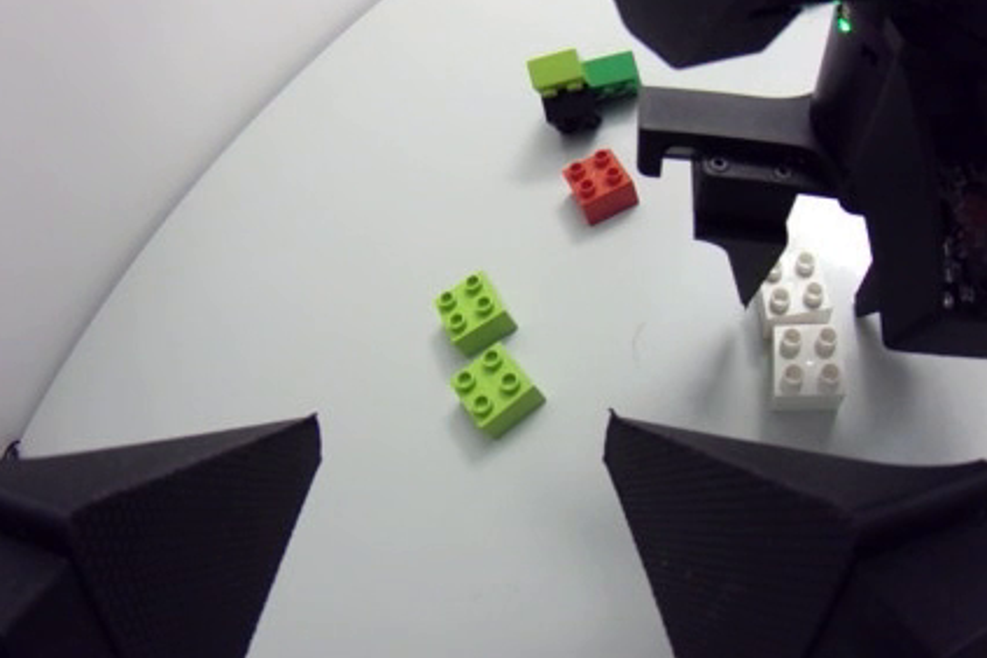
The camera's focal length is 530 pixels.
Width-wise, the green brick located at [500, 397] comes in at 3.1 cm.
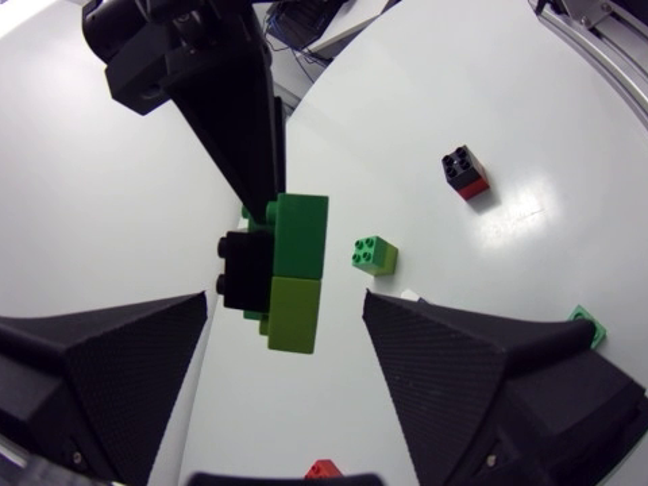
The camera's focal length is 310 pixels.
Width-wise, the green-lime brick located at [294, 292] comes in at 1.8 cm.
